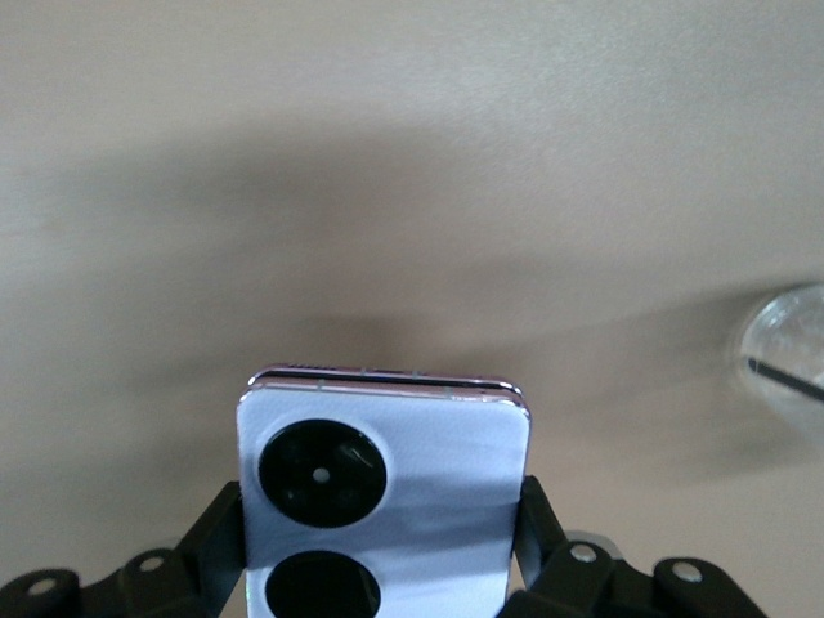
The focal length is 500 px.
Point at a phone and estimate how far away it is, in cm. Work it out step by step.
Position in the image: (381, 477)
Endpoints: (242, 491), (519, 491)
Size in pixels = 519 - 242 = 277 px
Real size ≈ 7.3 cm
Distance = focal length × real size / size in pixels = 500 × 7.3 / 277 = 13.2 cm
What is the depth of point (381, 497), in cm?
12.8
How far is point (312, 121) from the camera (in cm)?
19.6
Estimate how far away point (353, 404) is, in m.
0.123
